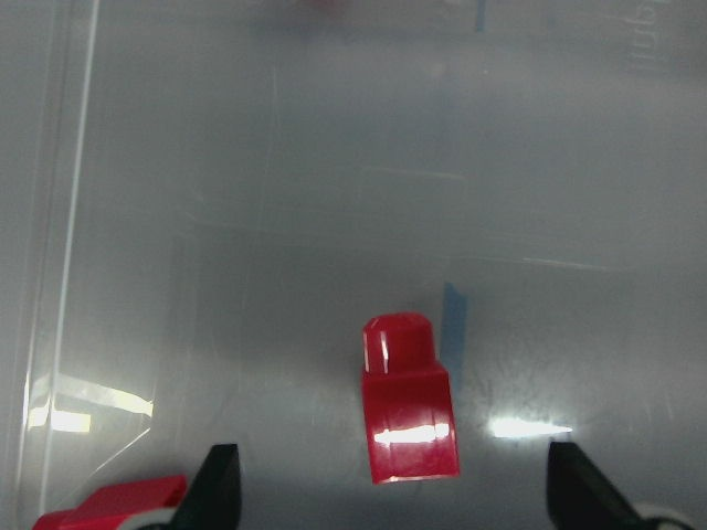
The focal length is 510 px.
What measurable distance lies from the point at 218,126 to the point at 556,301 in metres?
0.159

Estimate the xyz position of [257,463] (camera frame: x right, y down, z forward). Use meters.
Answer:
(-0.042, 0.084, 0.215)

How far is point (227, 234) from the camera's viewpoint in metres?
0.215

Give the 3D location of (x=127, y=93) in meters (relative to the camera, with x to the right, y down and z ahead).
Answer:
(-0.097, -0.072, 0.215)

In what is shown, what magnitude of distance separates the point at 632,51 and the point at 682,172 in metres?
0.055

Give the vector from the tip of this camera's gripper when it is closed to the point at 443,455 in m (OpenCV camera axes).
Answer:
(0.018, 0.008, 0.018)

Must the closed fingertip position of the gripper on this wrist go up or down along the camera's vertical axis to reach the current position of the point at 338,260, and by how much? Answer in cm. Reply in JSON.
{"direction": "up", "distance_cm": 6.0}

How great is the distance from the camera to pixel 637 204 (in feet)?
0.698

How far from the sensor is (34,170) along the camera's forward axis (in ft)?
0.706

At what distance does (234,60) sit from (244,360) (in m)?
0.126

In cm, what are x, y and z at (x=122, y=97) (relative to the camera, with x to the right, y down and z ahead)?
(-9.9, -7.0, 21.5)

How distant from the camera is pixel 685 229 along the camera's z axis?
213 millimetres

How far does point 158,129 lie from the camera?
215mm

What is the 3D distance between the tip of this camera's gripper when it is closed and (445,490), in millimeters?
70

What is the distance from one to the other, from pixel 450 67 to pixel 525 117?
3.8 centimetres

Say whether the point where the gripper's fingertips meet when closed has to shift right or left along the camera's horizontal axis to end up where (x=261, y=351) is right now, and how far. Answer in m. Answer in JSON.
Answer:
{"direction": "left", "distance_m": 0.053}

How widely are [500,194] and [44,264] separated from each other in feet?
0.637

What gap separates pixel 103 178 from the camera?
0.706ft

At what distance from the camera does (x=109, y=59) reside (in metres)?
0.215

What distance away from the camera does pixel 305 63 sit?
21.4cm

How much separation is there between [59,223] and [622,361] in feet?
0.800

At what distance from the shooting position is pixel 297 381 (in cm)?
21.5
